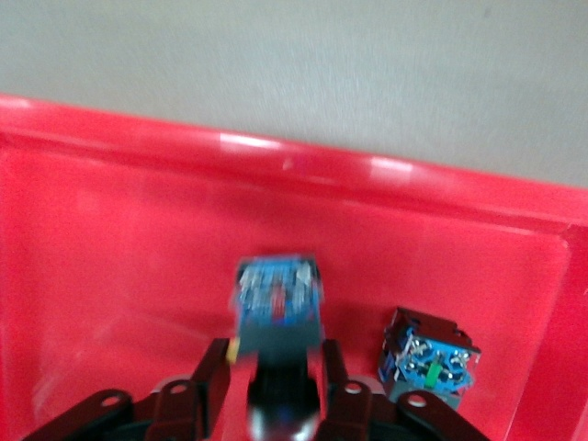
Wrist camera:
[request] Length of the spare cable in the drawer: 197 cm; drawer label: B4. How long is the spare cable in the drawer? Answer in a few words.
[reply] 197 cm
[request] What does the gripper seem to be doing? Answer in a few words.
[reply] Handling small electronic parts
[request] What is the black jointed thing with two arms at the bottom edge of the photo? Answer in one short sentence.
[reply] It is the gripper, with its two black fingers.
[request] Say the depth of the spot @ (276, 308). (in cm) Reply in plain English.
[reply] About 14.7 cm from the camera.
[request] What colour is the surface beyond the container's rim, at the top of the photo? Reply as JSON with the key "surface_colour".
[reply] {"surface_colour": "grey"}
